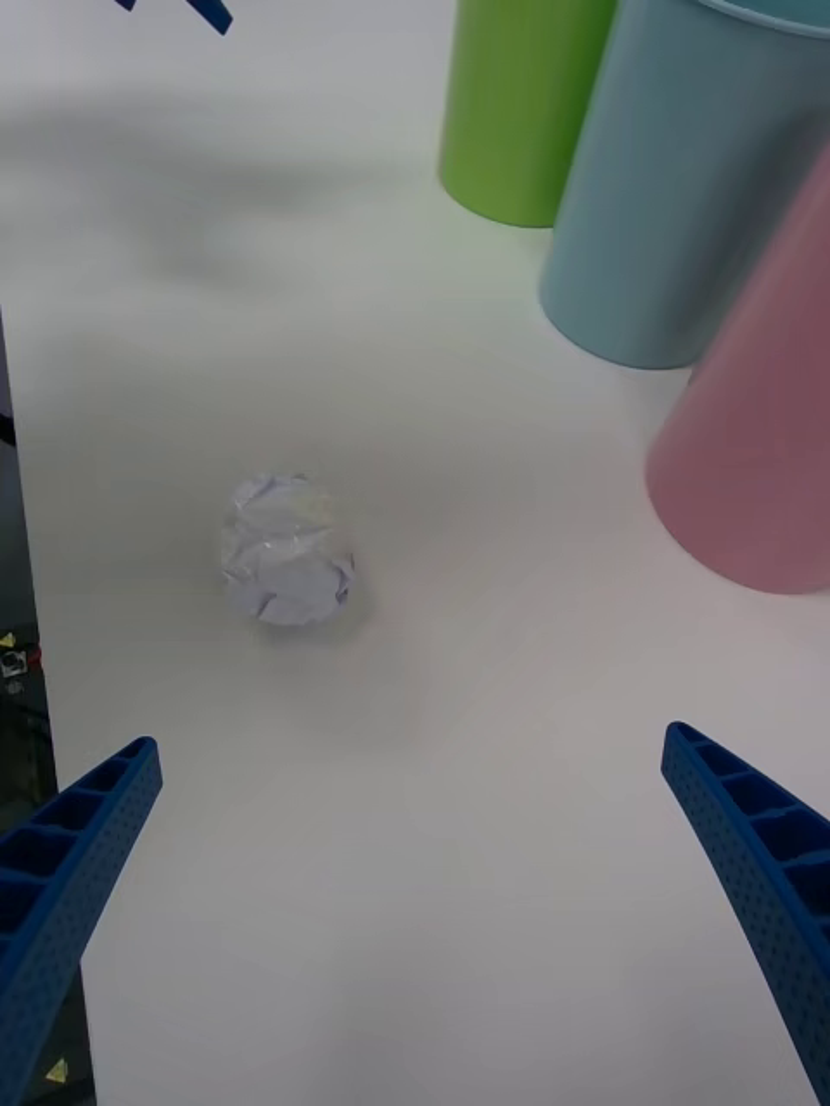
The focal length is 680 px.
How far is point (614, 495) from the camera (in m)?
0.447
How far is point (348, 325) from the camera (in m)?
0.503
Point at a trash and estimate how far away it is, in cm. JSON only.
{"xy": [280, 550], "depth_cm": 32.3}
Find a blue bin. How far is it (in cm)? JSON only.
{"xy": [687, 147], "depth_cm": 38.0}
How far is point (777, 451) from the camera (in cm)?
34.5
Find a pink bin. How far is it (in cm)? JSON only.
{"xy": [744, 470], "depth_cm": 36.7}
